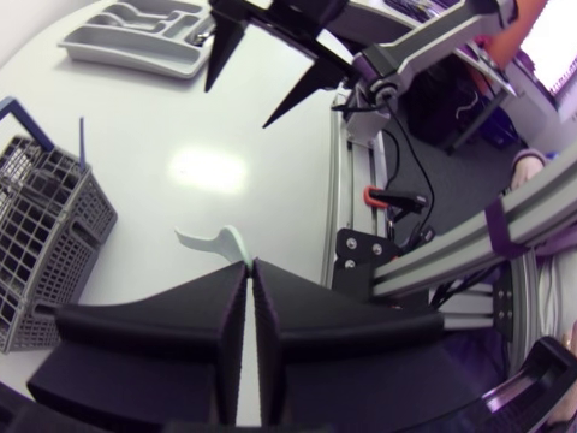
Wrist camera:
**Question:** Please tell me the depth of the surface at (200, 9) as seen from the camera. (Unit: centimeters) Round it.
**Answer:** 51 centimeters

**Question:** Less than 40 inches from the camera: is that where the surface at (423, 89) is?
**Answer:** nope

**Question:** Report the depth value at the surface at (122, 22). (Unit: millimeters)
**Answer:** 437 millimeters

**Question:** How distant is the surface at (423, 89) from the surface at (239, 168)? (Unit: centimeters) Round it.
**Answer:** 184 centimeters

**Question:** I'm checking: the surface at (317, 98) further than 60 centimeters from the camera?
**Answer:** nope

